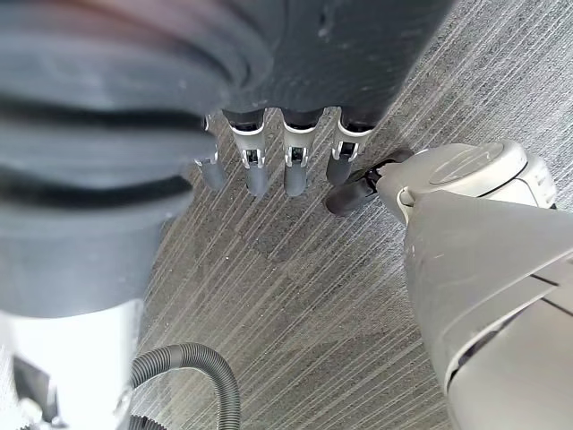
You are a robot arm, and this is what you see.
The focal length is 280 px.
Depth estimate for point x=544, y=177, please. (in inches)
Depth: 8.7 in.
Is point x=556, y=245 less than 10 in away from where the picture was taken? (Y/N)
Y
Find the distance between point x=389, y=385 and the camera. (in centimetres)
That's 73.9 cm.
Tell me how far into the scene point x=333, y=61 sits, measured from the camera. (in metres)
0.072 m.
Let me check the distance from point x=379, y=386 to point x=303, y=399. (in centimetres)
About 22.5 cm.
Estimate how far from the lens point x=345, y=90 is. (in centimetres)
I'd estimate 8.2 cm.
